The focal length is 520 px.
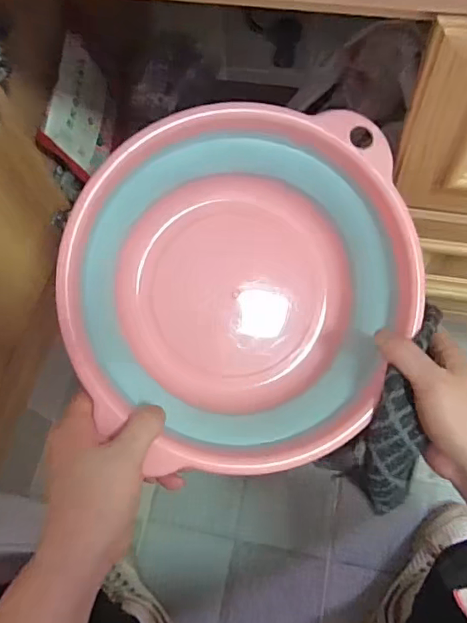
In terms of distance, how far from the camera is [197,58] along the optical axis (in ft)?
2.397

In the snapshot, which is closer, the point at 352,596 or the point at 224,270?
the point at 224,270

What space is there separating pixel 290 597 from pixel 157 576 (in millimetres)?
209

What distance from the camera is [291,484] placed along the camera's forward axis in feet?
2.822

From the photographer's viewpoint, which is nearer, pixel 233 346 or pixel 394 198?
pixel 394 198

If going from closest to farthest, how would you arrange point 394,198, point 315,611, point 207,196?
point 394,198
point 207,196
point 315,611

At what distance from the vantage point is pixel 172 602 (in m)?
0.803

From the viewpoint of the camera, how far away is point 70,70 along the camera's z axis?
58.8 cm

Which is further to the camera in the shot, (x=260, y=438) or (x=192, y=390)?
(x=192, y=390)

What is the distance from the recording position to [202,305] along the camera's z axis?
1.570ft

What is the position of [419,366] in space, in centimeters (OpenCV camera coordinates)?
(13.7, 4.0, 37.8)

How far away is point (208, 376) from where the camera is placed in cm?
48.7

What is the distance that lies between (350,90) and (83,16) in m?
0.344

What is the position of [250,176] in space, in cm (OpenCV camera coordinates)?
(1.6, -11.7, 45.1)

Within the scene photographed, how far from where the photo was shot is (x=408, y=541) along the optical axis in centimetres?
82.3

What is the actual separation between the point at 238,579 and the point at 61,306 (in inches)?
24.71

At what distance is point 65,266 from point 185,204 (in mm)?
127

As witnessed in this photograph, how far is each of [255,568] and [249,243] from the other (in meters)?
0.579

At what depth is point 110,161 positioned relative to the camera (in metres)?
0.380

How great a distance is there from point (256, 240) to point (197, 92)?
1.269ft

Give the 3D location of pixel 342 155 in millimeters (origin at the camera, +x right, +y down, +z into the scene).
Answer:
(85, -122, 405)

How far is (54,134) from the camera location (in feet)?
1.873

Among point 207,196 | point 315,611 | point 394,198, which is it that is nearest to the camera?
point 394,198
